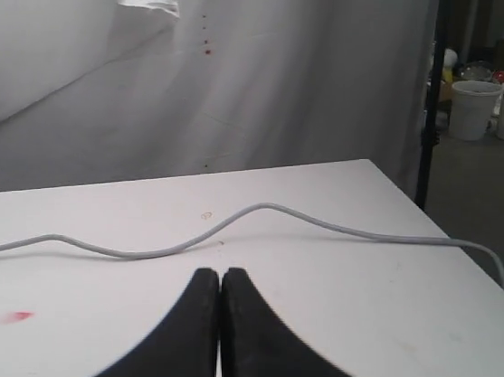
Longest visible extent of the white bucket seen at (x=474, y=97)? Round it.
0.4 metres.
